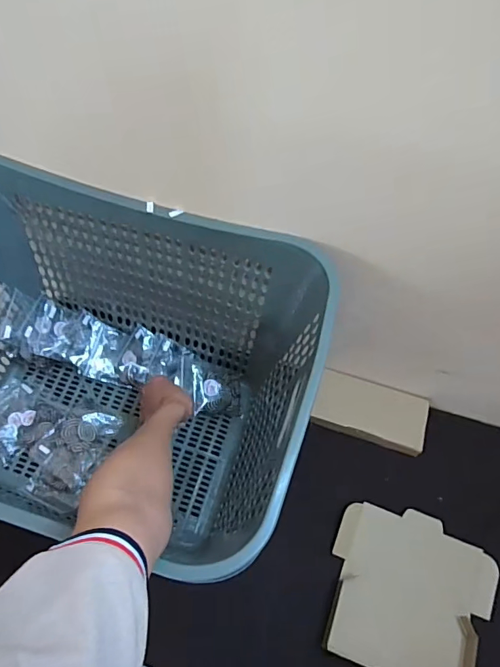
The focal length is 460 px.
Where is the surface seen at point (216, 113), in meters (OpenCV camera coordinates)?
(-0.058, -0.333, 0.758)

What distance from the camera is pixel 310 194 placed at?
79.6cm

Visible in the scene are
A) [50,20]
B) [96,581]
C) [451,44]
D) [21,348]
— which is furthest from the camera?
[21,348]

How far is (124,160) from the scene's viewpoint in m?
0.73

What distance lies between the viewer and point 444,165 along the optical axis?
2.406 ft

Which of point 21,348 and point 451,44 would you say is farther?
point 21,348

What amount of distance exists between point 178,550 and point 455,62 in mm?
803

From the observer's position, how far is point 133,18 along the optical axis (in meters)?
0.68

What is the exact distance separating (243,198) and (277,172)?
6.8 centimetres

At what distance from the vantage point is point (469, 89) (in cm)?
69.5

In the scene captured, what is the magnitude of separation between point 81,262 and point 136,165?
0.18 metres

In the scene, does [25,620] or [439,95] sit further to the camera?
[439,95]

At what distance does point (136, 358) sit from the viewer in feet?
2.69

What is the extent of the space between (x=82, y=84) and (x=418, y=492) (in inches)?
32.26

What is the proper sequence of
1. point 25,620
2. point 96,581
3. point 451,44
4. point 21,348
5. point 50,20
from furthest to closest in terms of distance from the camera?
point 21,348 → point 451,44 → point 50,20 → point 96,581 → point 25,620

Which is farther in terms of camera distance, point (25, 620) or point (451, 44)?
point (451, 44)

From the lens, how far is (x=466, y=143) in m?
0.71

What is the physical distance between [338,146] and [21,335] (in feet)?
2.00

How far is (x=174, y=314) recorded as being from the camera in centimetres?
80.2

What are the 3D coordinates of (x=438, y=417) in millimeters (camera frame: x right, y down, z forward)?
(329, 157, 838)

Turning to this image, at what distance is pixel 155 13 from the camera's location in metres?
0.68

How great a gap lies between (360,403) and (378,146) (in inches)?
16.34

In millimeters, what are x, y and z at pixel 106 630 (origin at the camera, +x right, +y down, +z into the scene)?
(-82, 169, 234)
